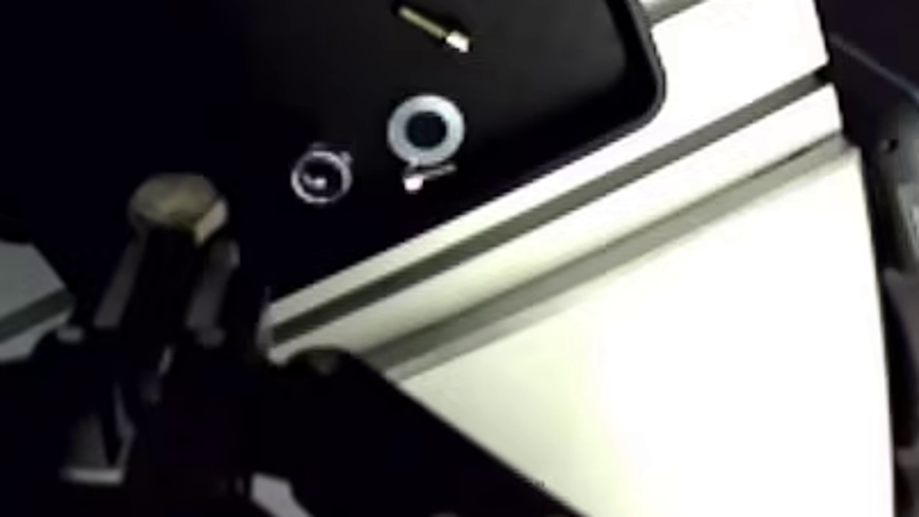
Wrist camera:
Prompt: Rotate the picture 90 degrees clockwise: which edge, bottom or top, is the black tray located at (145, 30) now closer to?
Response: top

Prompt: Pulling the black tray located at (145, 30) to centre it in the picture: is the leading edge its right or left side?
Response: right

